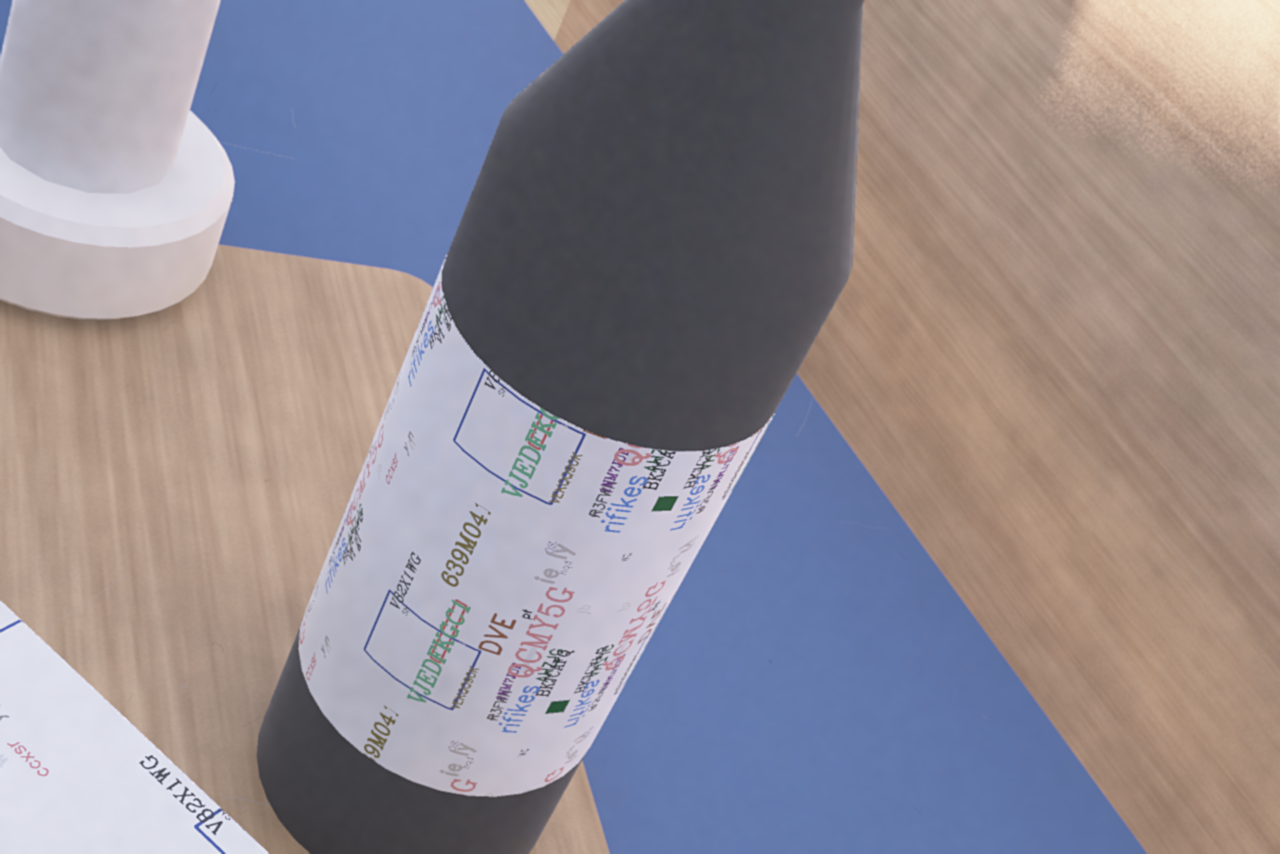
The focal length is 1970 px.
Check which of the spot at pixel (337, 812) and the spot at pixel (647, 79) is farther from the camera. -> spot at pixel (337, 812)
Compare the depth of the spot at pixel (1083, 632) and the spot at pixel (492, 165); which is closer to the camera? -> spot at pixel (492, 165)
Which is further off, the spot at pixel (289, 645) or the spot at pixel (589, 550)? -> spot at pixel (289, 645)
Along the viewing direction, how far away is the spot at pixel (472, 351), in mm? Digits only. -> 387
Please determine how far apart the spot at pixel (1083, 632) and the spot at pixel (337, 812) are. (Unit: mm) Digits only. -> 358
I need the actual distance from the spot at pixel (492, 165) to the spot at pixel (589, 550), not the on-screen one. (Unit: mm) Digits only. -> 81
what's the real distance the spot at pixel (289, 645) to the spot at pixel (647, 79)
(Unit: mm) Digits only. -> 222
